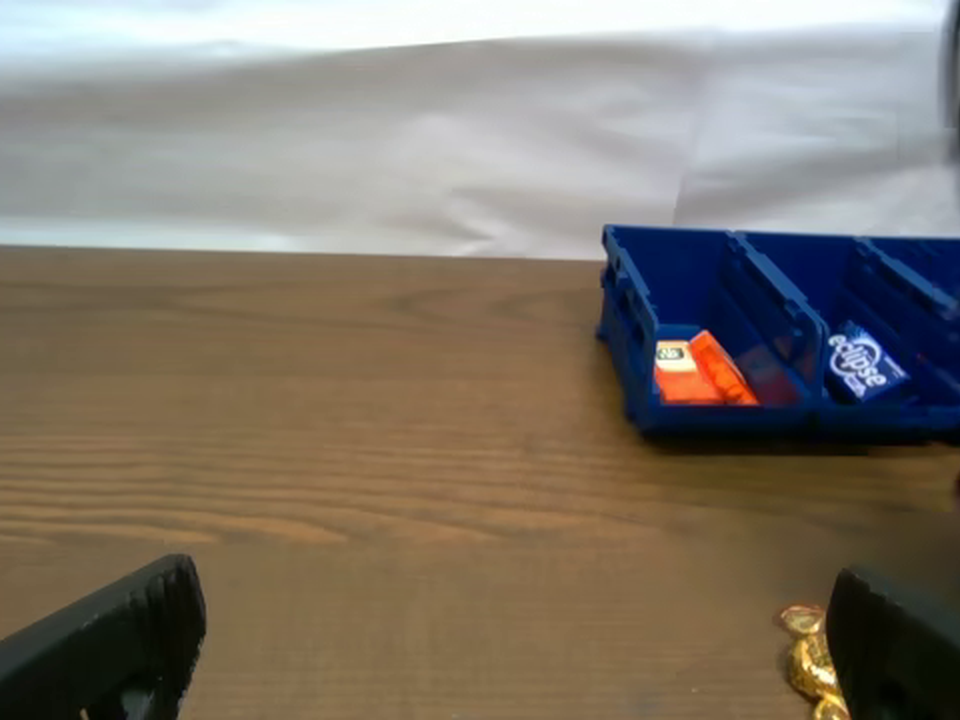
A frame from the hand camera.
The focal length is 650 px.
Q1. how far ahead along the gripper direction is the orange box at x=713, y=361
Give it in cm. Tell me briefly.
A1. 31.4 cm in the pointing direction.

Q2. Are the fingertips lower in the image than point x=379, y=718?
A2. No.

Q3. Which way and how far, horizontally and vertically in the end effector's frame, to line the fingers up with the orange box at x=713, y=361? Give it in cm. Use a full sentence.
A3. It's 11.7 cm right and 11.4 cm down in the gripper's frame.

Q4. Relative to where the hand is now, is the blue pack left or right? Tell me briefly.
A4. My answer: right.

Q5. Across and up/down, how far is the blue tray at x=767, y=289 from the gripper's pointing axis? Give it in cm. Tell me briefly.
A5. It's 14.7 cm right and 6.8 cm down.

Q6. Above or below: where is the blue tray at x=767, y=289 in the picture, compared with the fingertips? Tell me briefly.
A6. In the picture, the blue tray at x=767, y=289 is above the fingertips.

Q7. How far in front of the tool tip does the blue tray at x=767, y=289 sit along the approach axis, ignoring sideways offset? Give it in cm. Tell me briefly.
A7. About 32.7 cm.

